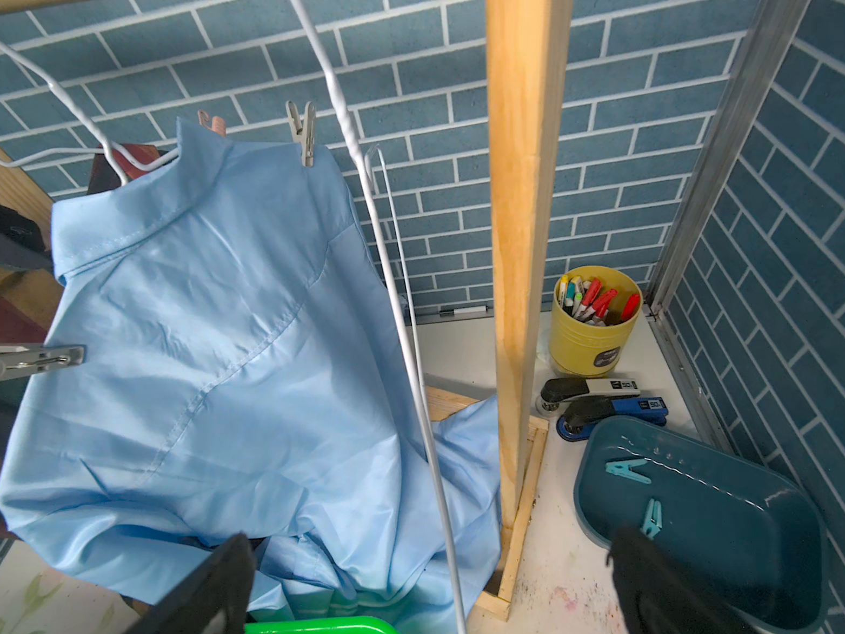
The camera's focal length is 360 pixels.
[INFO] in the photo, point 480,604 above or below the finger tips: below
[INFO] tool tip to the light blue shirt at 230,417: 12.0 in
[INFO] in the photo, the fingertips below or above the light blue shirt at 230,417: below
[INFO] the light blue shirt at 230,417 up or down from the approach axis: down
